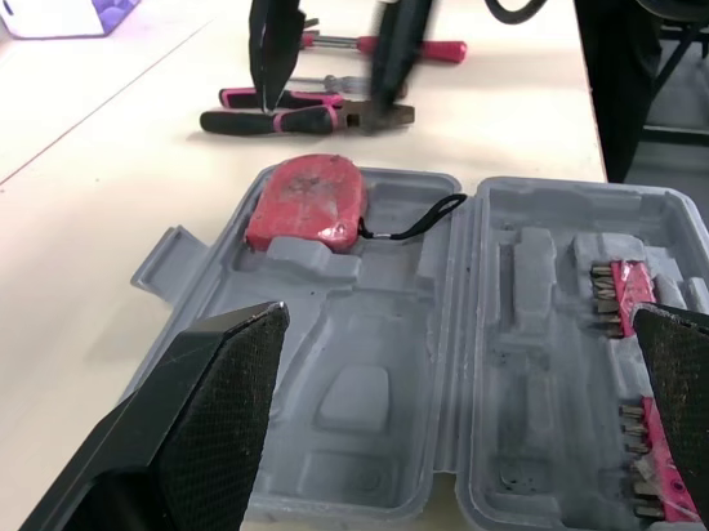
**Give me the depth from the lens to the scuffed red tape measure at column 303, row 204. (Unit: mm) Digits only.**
275

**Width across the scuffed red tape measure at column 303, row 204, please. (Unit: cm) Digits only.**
5.9

